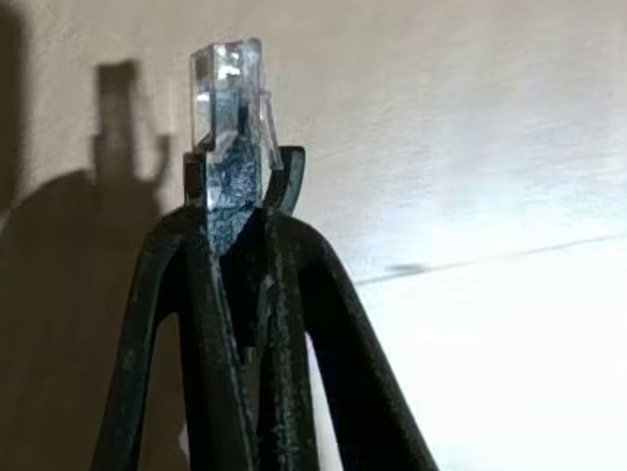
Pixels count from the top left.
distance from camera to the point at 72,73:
179 millimetres.
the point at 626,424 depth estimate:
192 millimetres.
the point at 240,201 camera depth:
115 millimetres.
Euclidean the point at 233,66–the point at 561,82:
90 millimetres.
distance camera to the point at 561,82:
190 millimetres.
